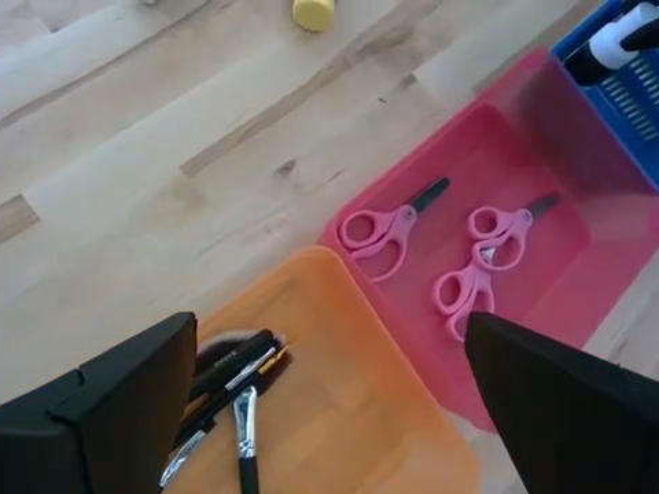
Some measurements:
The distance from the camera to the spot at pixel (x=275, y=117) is 35 centimetres.
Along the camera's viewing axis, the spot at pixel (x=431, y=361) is 36 centimetres out.
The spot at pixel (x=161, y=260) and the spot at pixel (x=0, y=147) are 13 centimetres apart.
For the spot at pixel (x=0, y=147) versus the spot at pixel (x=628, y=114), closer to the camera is the spot at pixel (x=0, y=147).
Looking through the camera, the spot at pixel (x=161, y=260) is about 30 centimetres away.
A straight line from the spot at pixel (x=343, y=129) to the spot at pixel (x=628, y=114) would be 30 centimetres long.
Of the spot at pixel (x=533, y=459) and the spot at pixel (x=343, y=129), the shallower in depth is the spot at pixel (x=533, y=459).
